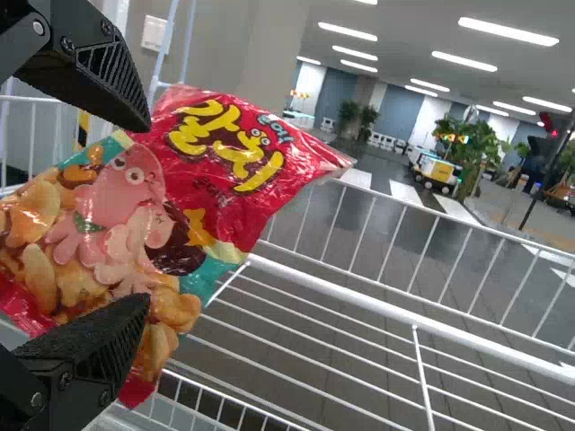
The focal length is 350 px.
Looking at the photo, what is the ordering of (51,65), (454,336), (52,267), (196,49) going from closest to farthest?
(51,65)
(52,267)
(454,336)
(196,49)

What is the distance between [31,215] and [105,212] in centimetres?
4.5

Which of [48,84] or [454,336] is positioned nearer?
[48,84]

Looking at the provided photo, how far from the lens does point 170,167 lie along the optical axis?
8.49 inches

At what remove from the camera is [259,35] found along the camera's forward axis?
1.38m

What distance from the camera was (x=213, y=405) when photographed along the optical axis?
41.5 cm

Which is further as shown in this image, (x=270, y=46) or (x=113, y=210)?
(x=270, y=46)

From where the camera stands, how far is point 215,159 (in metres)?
0.22

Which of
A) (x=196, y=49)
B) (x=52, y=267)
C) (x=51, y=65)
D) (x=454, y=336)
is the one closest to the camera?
(x=51, y=65)

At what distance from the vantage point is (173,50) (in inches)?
53.81

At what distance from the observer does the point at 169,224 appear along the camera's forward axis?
208 millimetres

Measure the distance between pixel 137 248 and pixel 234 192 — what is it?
6.6 cm

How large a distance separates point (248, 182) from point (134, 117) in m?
0.08

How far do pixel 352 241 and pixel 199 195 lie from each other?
841mm

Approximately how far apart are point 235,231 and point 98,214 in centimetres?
8.0

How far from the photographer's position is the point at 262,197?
23.0 cm

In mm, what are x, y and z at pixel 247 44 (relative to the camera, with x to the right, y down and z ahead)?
(-145, -621, 1300)

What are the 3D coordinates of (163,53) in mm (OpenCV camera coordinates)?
(-381, -493, 1087)

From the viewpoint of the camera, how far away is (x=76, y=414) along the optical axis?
113 millimetres

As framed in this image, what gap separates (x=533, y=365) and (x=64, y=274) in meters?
0.36

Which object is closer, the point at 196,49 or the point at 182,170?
the point at 182,170

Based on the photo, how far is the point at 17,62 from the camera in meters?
0.10

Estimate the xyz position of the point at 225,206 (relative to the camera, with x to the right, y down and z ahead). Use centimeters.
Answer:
(-3.8, -0.4, 22.1)
